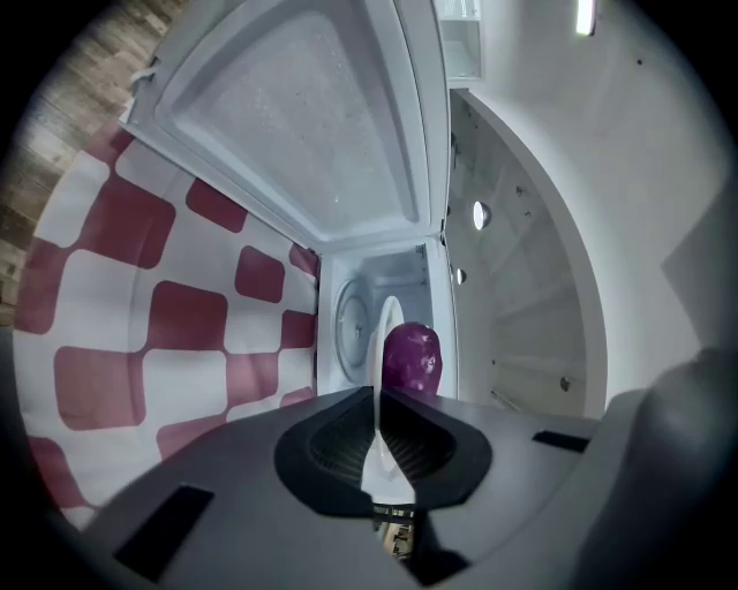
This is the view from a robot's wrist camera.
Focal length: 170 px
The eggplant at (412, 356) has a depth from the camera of 109 mm.
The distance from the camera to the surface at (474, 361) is 4755 mm.
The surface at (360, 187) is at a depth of 180 mm.
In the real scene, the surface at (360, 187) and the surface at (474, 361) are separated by 5969 mm, point to point.
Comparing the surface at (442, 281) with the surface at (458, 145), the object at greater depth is the surface at (458, 145).
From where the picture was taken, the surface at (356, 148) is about 129 mm away.
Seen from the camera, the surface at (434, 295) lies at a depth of 265 mm.
